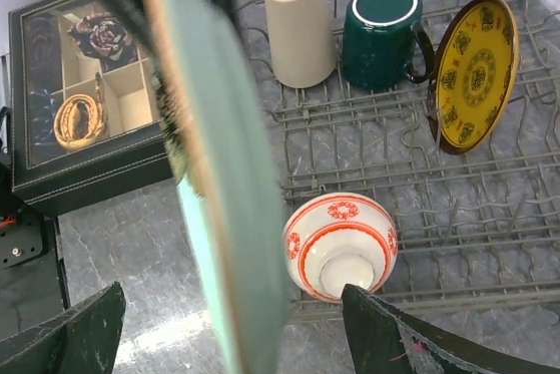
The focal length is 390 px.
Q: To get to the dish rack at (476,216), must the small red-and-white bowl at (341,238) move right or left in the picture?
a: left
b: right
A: b: right
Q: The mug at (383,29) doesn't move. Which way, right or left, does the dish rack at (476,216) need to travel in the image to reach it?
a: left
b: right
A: a: left
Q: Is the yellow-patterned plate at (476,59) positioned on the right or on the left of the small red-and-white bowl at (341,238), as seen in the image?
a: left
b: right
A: b: right
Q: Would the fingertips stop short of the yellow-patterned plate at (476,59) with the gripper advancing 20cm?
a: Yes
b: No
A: a: Yes
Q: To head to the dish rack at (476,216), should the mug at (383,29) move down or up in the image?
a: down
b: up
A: a: down
